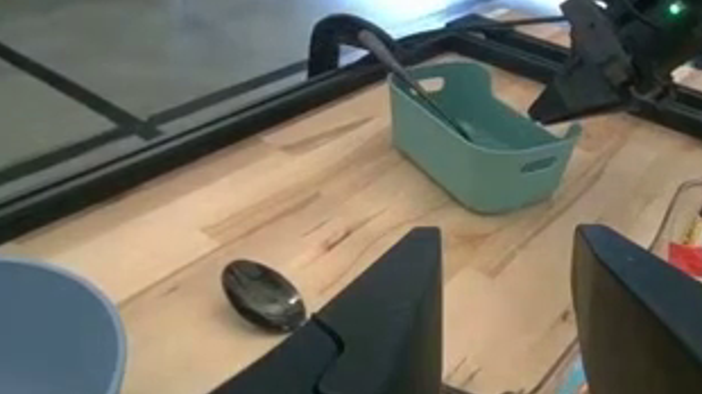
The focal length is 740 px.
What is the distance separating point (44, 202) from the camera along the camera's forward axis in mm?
500

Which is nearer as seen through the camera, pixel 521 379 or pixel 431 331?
pixel 431 331

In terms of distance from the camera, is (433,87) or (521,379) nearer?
(521,379)

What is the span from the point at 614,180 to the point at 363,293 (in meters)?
0.56

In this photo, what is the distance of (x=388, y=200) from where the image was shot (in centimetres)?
54.9

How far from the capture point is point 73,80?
2.70 meters

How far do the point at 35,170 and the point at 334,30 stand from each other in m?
1.66

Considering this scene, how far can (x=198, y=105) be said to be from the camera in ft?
8.52

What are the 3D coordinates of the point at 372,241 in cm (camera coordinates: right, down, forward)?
(1.6, 2.9, 50.7)

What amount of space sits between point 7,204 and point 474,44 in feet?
1.64

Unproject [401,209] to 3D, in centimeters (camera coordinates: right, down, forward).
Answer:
(3.9, 0.9, 54.1)

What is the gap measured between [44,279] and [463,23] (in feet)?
1.95

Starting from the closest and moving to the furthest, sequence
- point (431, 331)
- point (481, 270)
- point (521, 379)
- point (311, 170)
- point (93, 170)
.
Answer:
point (431, 331) → point (521, 379) → point (481, 270) → point (93, 170) → point (311, 170)

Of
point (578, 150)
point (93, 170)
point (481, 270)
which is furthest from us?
point (578, 150)

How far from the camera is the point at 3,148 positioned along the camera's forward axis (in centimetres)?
228.8

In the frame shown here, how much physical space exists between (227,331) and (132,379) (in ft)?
0.18

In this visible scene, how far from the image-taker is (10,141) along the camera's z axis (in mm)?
2330

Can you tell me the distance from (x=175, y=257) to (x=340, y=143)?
0.621ft

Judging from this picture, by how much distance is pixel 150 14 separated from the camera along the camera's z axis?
330.8 cm

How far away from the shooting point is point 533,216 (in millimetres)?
541

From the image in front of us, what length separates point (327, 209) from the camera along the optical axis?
1.760ft

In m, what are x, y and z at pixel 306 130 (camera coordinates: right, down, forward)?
(-0.036, -0.058, 0.637)

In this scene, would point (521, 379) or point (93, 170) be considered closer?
point (521, 379)
